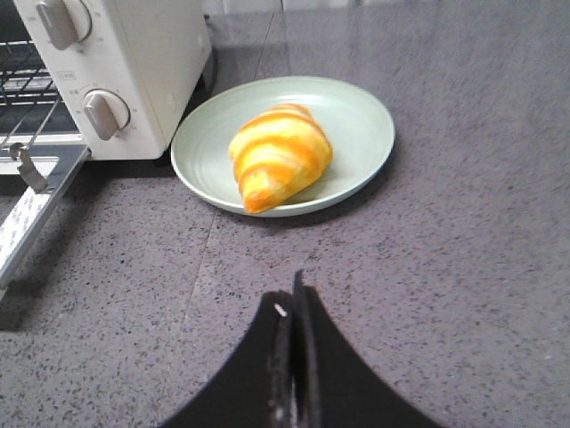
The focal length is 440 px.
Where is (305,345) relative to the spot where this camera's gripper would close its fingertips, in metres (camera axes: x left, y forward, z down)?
(-0.001, -0.032, -0.005)

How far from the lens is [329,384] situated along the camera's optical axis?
7.2 cm

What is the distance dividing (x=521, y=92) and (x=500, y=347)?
0.945 feet

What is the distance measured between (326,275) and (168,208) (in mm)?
150

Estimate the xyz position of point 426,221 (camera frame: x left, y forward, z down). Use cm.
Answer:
(-10.8, 33.1, 1.3)

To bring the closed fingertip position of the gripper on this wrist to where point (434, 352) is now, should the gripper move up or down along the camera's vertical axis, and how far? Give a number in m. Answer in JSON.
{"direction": "down", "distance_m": 0.055}

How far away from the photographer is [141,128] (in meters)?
0.356

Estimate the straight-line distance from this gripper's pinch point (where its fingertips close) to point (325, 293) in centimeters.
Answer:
18.2

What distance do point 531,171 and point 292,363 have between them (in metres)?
0.333

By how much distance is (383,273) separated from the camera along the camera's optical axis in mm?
301

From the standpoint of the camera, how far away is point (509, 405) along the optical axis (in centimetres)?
23.4

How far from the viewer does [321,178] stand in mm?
370

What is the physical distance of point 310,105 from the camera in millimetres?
443

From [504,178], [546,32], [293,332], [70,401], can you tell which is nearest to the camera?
[293,332]

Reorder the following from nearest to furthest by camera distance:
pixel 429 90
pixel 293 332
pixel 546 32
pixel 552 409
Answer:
pixel 293 332
pixel 552 409
pixel 429 90
pixel 546 32

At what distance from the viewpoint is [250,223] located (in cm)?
34.9

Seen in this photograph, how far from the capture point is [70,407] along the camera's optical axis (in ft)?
0.845

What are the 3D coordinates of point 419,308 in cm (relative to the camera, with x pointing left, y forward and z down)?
(-8.7, 28.0, 6.6)

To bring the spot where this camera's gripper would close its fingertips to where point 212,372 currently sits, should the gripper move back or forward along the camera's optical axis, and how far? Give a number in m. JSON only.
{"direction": "forward", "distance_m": 0.147}

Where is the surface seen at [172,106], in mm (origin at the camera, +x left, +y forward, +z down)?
(98, 392, -86)

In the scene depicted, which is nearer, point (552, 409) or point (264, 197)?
point (552, 409)

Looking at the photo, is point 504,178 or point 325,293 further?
point 504,178

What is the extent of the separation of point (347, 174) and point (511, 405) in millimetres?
199

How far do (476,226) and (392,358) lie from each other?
125mm

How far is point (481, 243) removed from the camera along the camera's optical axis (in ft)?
1.017

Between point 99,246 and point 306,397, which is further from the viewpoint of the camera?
point 99,246

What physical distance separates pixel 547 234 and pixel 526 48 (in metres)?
0.287
